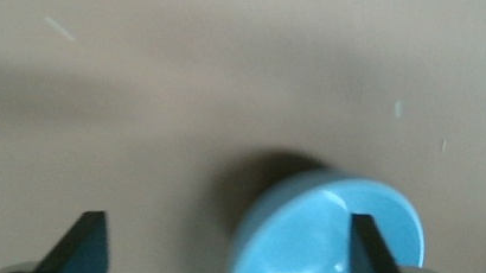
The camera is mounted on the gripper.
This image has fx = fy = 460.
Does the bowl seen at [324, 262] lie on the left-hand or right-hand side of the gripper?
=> right
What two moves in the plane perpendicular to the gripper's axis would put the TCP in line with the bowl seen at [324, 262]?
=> right 5.7 centimeters and down 8.4 centimeters
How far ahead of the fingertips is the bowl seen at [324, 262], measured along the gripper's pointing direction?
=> about 14.7 centimeters
